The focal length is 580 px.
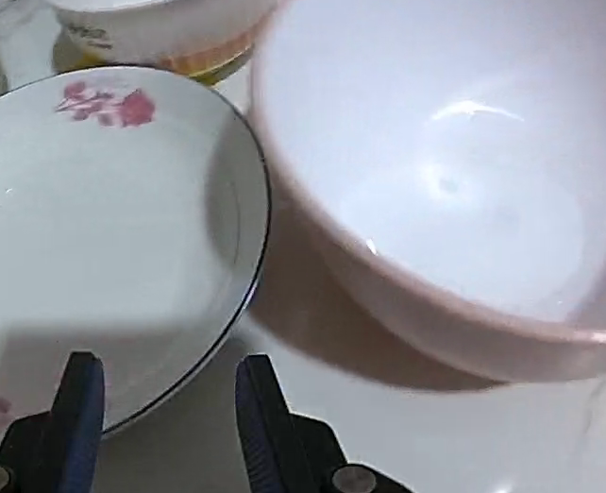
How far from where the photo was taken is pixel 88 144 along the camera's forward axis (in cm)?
23.8

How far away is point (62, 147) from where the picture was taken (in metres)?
0.239

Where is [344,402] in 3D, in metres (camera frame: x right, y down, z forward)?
(0.014, 0.048, 0.176)

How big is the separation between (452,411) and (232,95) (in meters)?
0.168

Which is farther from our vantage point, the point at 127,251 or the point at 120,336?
the point at 127,251

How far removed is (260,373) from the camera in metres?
0.113

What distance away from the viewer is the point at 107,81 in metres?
0.235

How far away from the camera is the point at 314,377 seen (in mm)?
181

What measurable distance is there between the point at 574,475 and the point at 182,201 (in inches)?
6.76

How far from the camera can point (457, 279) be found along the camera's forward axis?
193mm

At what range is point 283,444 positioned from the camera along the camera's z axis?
9.4 centimetres

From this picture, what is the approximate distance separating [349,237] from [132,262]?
12.4 cm

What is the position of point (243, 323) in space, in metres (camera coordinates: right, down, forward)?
(-0.020, 0.026, 0.194)

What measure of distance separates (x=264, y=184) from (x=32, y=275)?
0.337 ft

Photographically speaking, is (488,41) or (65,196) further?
(65,196)

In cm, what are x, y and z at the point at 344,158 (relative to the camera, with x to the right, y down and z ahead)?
(1.3, -2.8, 18.4)

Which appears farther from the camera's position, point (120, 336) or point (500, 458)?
point (120, 336)

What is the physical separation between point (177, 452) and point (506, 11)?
187 mm

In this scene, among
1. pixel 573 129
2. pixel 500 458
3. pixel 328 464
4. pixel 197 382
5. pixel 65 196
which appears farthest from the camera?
pixel 65 196

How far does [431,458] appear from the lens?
0.163 meters

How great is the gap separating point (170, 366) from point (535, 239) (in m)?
0.133

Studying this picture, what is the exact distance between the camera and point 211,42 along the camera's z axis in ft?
0.752

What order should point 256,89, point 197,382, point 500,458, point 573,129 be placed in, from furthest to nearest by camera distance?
point 573,129 > point 197,382 > point 500,458 > point 256,89
